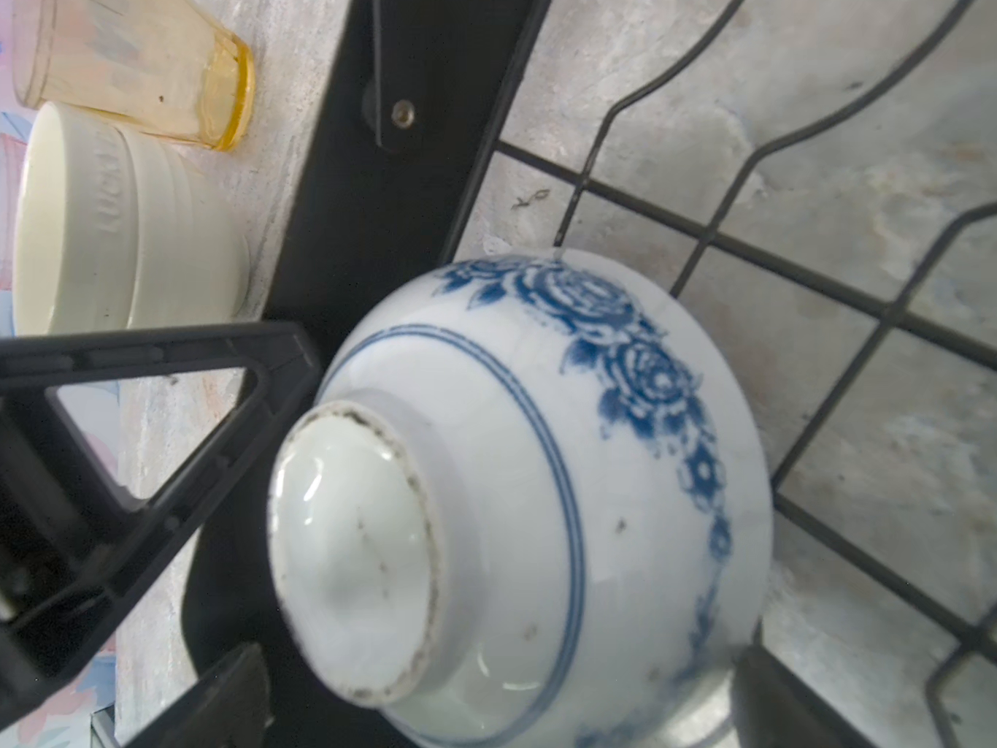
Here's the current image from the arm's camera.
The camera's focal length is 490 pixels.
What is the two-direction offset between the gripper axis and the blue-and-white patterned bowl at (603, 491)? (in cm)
right: 1.9 cm, up: 3.5 cm
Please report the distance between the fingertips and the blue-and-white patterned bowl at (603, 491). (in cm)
approx 4.1 cm
